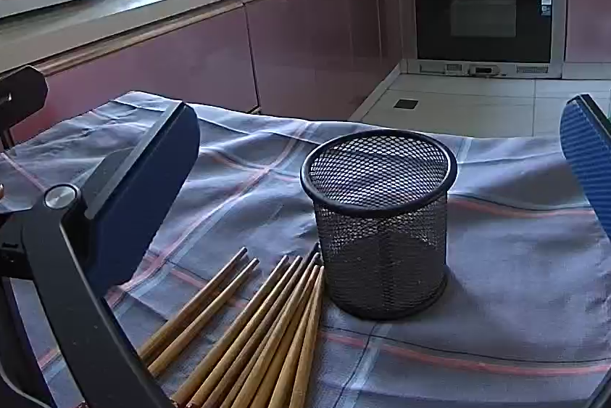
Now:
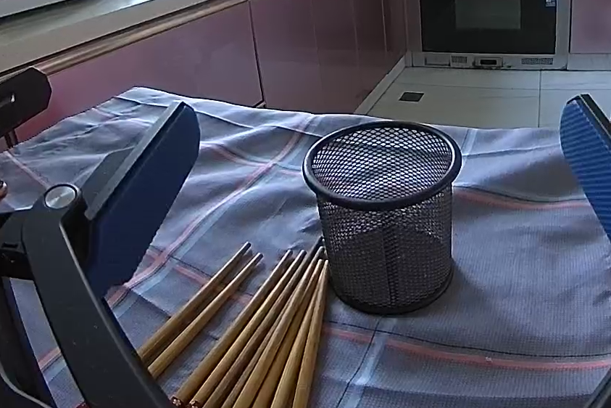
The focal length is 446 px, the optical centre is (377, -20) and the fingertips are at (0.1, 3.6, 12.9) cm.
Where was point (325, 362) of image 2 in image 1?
[321, 366]
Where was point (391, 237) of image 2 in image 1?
[386, 243]
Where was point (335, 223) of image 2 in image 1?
[330, 230]
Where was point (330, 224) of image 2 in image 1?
[325, 231]
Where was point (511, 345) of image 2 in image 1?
[504, 351]
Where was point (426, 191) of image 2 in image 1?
[422, 199]
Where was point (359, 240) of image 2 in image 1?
[354, 246]
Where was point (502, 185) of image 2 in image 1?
[496, 193]
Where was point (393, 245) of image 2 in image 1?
[388, 251]
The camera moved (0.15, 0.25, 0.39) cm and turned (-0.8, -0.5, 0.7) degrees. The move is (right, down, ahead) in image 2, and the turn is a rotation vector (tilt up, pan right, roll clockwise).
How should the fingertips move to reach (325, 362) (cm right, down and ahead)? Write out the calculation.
In image 1: (321, 366)
Lens distortion: too large to triangulate
Estimated depth ~ 17.9 cm
Right of the camera ~ -2.9 cm
Down from the camera ~ 21.3 cm
Offset = (right, down, depth) - fingertips = (-2.9, 21.3, 17.9) - (0.1, 3.6, 12.9) = (-3.0, 17.7, 5.0) cm
Between the fingers? no
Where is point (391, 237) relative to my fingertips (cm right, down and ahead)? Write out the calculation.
In image 1: (386, 243)
Lens distortion: too large to triangulate
Estimated depth ~ 20.6 cm
Right of the camera ~ 0.8 cm
Down from the camera ~ 13.4 cm
Offset = (right, down, depth) - fingertips = (0.8, 13.4, 20.6) - (0.1, 3.6, 12.9) = (0.7, 9.8, 7.7) cm
Between the fingers? no
